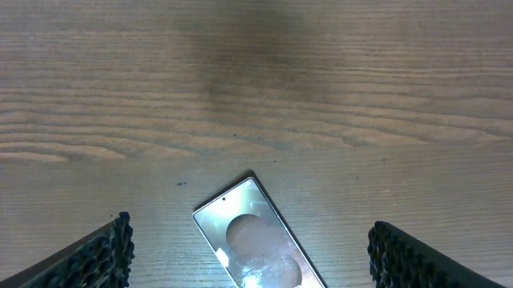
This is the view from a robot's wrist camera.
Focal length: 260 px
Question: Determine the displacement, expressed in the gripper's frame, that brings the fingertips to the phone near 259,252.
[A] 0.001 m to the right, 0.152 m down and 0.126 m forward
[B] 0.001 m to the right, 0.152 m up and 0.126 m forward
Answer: A

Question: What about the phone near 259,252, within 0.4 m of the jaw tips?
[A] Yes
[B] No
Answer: A

